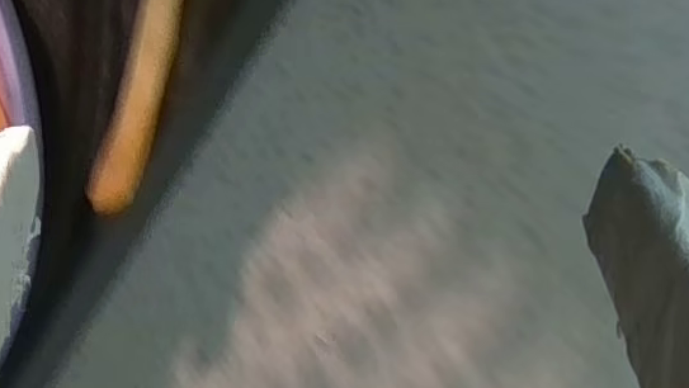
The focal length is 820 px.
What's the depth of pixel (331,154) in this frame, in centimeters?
24.9 centimeters
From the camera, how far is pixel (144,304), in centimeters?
27.7 centimeters
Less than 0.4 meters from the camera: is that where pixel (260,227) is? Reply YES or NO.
YES
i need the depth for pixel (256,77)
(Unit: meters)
0.251 meters
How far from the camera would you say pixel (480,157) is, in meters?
0.238 meters
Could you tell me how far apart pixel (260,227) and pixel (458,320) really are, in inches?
2.6 inches
